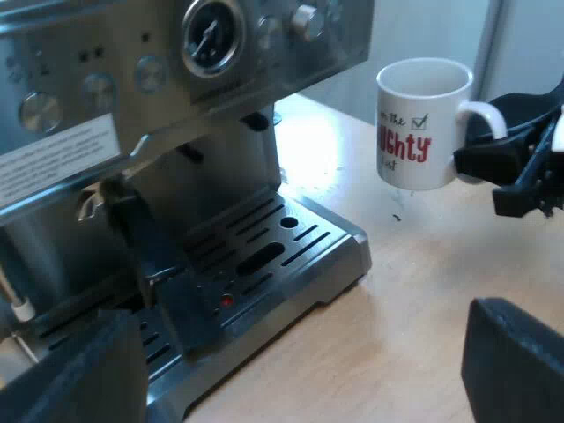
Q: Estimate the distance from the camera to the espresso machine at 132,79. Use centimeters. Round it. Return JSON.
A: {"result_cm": 27}
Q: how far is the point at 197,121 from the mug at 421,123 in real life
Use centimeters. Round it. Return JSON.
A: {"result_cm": 21}
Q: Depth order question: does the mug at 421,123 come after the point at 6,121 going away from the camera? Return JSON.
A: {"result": true}
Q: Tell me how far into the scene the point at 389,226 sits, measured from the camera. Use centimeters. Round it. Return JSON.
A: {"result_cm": 61}
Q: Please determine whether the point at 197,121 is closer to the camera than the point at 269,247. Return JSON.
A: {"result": true}
